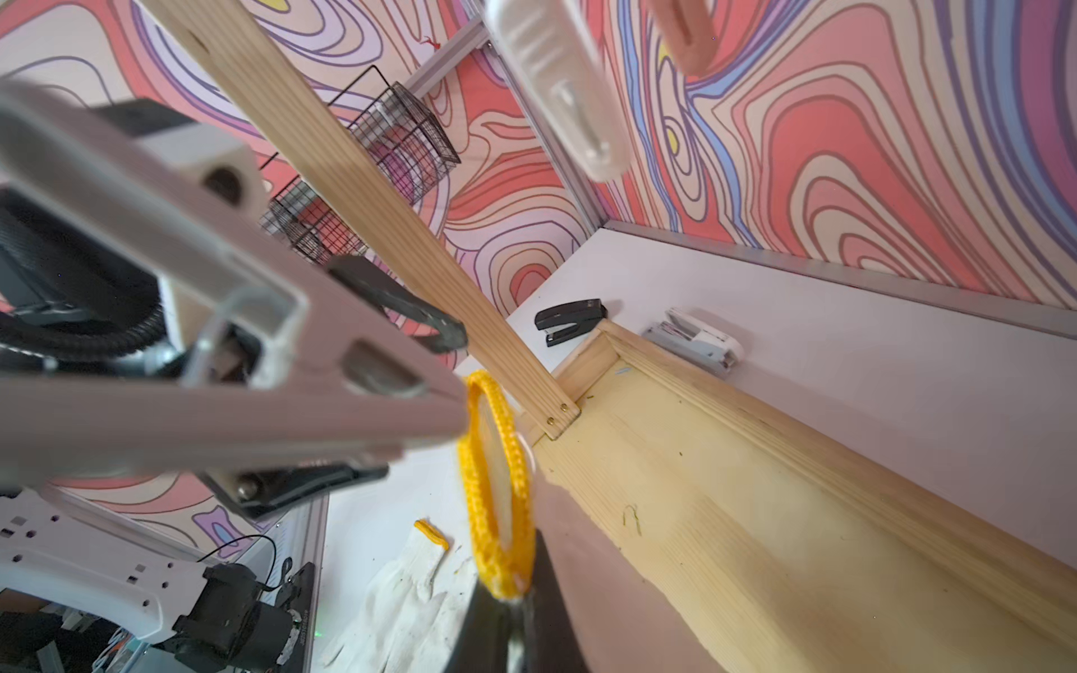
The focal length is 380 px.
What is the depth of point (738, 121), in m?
0.40
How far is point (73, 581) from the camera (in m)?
0.36
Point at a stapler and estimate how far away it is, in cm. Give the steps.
Position in the image: (578, 314)
Edge pixels: (541, 330), (605, 307)
Size in pixels = √((605 − 541)² + (330 − 307)²) = 68 px
Physical size ≈ 9.7 cm
Distance = focal length × physical size / size in pixels = 380 × 9.7 / 68 = 54.2 cm
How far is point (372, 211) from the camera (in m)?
0.31
